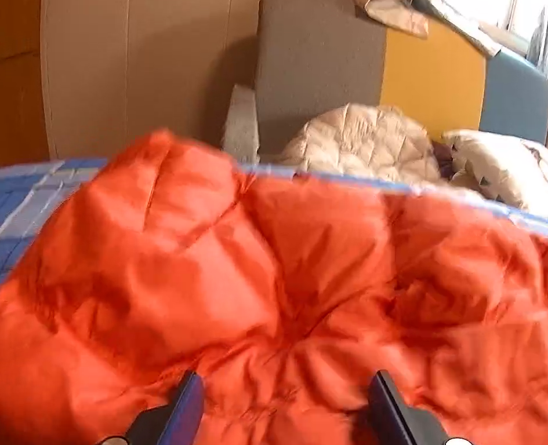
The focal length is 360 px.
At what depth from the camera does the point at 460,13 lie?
1.048m

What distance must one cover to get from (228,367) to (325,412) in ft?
0.117

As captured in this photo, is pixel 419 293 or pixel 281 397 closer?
pixel 281 397

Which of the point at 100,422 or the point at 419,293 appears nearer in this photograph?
the point at 100,422

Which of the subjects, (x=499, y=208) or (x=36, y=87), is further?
(x=36, y=87)

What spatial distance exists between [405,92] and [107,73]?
1066 mm

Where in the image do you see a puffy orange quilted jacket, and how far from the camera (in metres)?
(295, 297), 0.140 metres

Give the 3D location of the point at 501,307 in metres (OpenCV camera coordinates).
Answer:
(0.092, 0.030, 0.122)

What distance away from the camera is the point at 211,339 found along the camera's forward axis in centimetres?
11.3

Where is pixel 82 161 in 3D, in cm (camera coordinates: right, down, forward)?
(-25.9, -9.4, 43.8)

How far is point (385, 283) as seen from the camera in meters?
0.142

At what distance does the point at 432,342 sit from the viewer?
117mm

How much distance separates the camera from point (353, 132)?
2.776 ft

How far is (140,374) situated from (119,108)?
1.404 m

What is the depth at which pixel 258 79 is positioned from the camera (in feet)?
3.178

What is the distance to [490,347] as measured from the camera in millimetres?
106

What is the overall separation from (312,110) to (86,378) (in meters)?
0.998

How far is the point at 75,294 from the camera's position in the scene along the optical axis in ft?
0.378
